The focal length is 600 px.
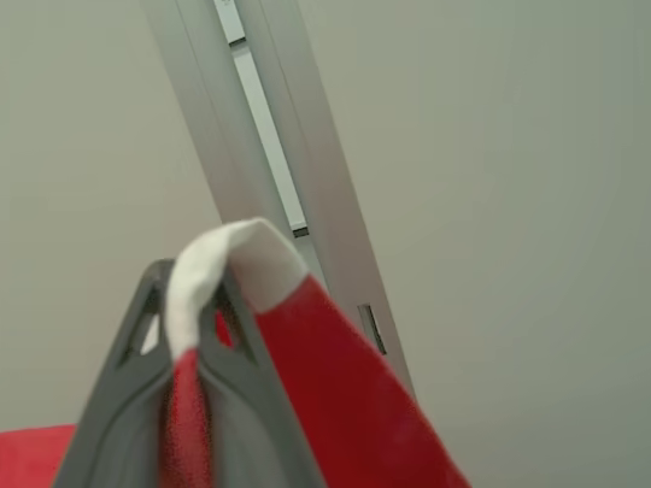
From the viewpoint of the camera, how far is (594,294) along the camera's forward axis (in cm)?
36.7

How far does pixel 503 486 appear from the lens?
0.40m

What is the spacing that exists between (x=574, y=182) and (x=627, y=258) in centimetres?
4.9

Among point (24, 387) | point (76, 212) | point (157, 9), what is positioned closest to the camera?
point (157, 9)

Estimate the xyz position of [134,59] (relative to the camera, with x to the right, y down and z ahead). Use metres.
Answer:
(-0.112, -0.111, 0.341)

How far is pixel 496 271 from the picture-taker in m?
0.37

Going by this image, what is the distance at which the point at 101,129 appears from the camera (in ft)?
1.15

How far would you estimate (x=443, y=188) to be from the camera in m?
0.36

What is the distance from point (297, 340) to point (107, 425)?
5.0 centimetres

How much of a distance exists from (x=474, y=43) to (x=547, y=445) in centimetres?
23.3

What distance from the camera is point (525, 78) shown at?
0.34 m

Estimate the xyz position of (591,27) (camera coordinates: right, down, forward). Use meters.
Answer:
(0.127, -0.107, 0.332)

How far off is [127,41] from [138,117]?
4.6 cm

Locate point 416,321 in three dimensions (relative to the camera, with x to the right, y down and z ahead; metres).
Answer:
(0.051, 0.045, 0.379)

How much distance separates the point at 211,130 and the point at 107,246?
103mm

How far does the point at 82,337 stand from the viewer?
388 millimetres

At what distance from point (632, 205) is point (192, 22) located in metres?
0.25

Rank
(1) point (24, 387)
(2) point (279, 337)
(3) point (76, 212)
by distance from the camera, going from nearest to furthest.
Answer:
(2) point (279, 337) < (3) point (76, 212) < (1) point (24, 387)

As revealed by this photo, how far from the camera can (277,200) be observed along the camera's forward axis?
36.5cm

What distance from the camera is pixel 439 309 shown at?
0.38 m

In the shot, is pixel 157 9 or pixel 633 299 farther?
pixel 633 299

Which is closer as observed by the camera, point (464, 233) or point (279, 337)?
point (279, 337)

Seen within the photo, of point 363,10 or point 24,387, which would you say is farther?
point 24,387
